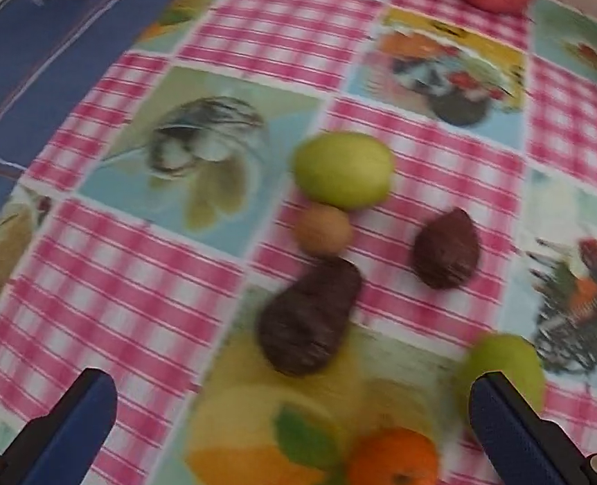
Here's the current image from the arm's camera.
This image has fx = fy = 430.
Of the checked tablecloth at (157,287) and the surface at (17,74), the camera is farther from the surface at (17,74).
Of the surface at (424,300) and the surface at (152,90), the camera is farther from the surface at (152,90).
Of the surface at (61,378) and the surface at (551,211), the camera is farther from the surface at (551,211).
The distance from the camera to the surface at (420,418) is 17.4 cm.
Taking depth into account, the surface at (438,286) and the checked tablecloth at (157,287) are 13.6 cm apart.
